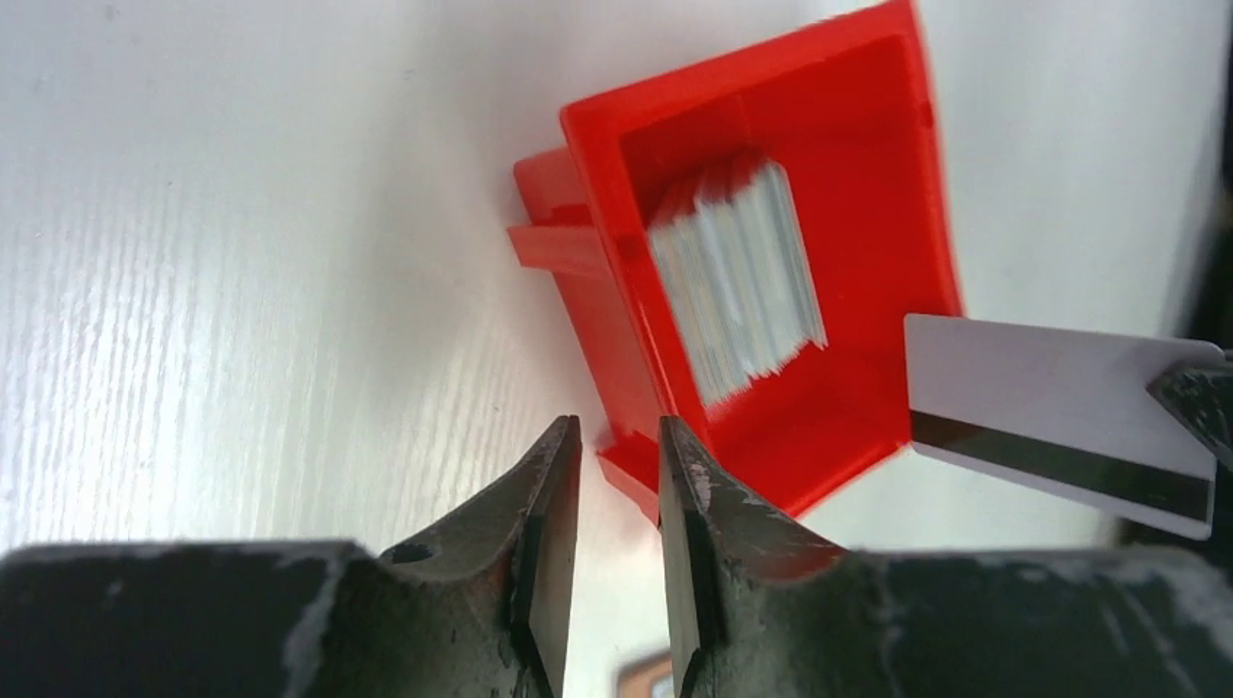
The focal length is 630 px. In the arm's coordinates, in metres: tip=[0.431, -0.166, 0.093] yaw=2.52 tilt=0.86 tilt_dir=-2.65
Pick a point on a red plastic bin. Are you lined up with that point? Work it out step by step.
Red plastic bin: pixel (814, 98)
Where the gripper would land, going straight down: (512, 376)
Offset right in the image ≈ 0.090 m
Offset up in the image ≈ 0.094 m
Image right, in the arm's axes = (cos(yaw), sin(yaw)) = (cos(2.52), sin(2.52)) = (-0.813, 0.582)
Image up, in the arm's axes = (-sin(yaw), cos(yaw)) = (-0.582, -0.813)
Move = offset right · image right + offset up · image up = 0.090 · (-0.813, 0.582) + 0.094 · (-0.582, -0.813) = (-0.128, -0.024) m
New position = tip + move = (0.431, -0.166) + (-0.128, -0.024) = (0.303, -0.190) m
Distance to move = √((-0.128)² + (-0.024)²) = 0.130 m
Lined up (within 0.02 m)? 0.130 ≥ 0.02, so no
